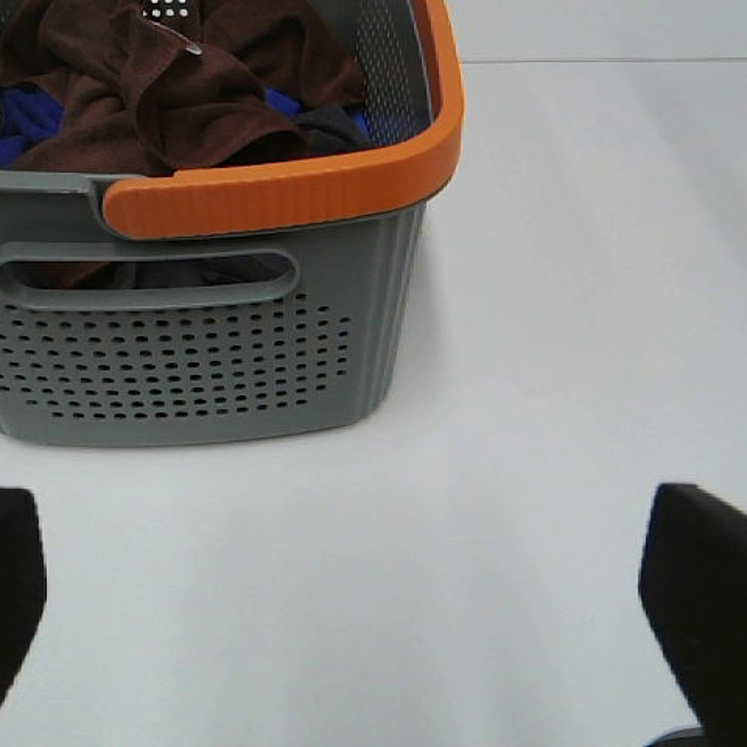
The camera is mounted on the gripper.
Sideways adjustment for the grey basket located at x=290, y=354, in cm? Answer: 2.2 centimeters left
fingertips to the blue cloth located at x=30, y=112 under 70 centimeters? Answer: Yes
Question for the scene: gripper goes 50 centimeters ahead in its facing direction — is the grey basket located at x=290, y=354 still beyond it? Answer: No
